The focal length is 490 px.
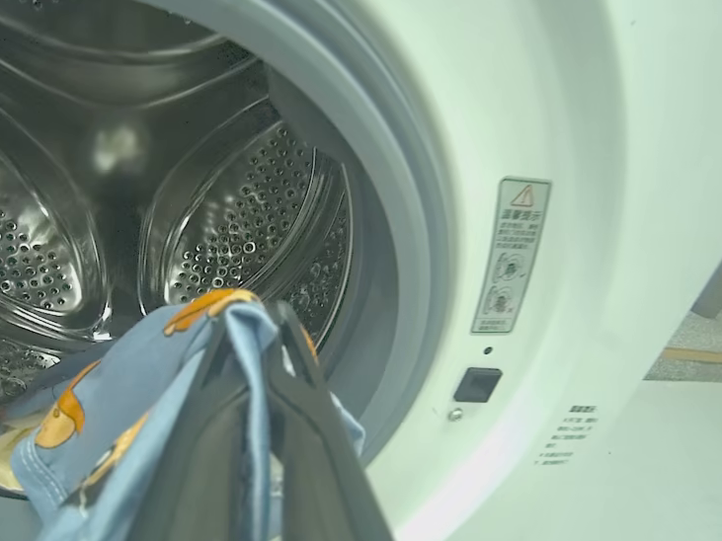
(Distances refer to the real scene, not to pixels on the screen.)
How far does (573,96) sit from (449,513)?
0.811 feet

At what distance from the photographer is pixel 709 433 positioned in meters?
1.292

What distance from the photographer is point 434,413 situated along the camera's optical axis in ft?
0.923

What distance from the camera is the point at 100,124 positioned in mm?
455

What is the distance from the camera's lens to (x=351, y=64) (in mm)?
168

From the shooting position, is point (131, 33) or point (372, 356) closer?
point (372, 356)

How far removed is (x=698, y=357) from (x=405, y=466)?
1.437 metres

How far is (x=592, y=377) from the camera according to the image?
0.281m

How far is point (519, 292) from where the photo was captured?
0.254m

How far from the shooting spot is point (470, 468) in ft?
1.007

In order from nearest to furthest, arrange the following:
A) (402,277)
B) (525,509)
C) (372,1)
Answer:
1. (372,1)
2. (402,277)
3. (525,509)

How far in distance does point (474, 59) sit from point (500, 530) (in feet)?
0.958

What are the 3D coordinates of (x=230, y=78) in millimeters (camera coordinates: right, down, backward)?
(-133, -198, -481)

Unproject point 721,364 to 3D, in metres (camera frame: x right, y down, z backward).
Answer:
(0.984, 0.260, -1.503)

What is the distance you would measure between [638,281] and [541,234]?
2.18 inches

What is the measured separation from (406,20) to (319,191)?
16.48 inches

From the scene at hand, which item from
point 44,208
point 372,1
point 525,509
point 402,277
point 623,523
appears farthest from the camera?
point 623,523

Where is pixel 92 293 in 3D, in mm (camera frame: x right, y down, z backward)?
(-325, 29, -546)

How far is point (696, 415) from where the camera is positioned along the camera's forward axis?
1.357 metres

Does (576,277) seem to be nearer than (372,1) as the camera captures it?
No

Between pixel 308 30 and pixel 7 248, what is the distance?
51.9 cm

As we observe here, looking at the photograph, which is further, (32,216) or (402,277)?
(32,216)

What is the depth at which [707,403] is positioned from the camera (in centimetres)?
143.4
